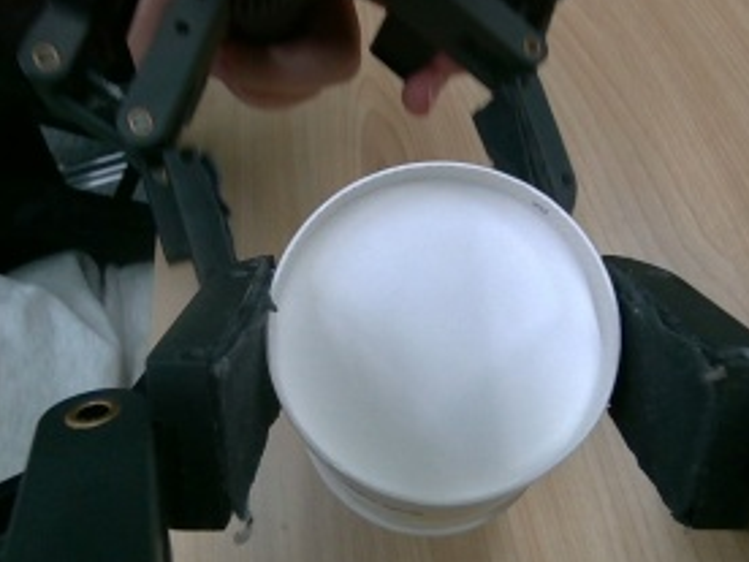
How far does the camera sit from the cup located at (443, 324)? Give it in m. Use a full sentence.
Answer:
Measured from the camera, the cup located at (443, 324) is 0.087 metres away.
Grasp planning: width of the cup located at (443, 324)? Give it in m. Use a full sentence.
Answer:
In reality, the cup located at (443, 324) is 0.051 metres wide.
